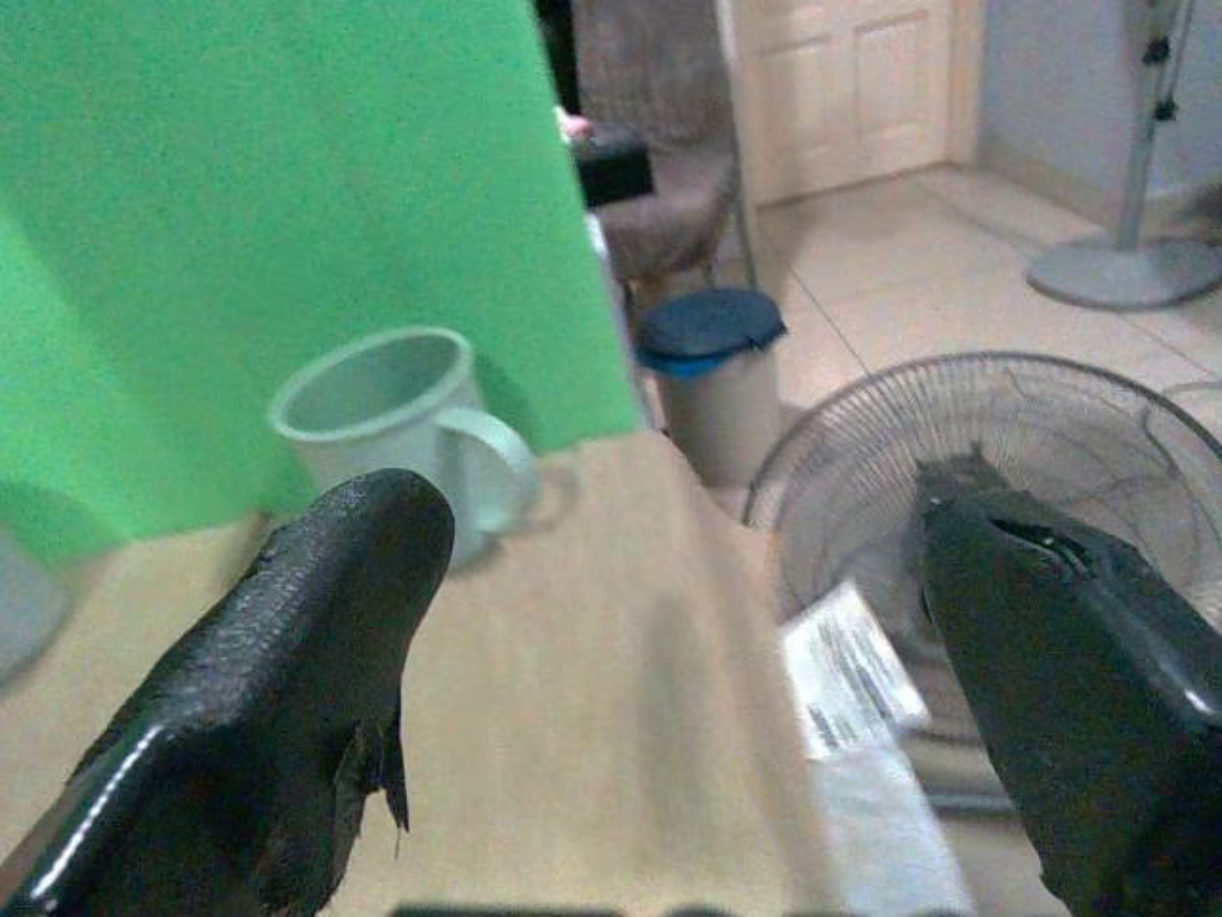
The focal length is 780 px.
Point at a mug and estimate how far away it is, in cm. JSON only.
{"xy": [375, 428], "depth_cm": 28.5}
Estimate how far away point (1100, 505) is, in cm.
72.7
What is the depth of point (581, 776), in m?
0.236
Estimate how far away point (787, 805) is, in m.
0.238
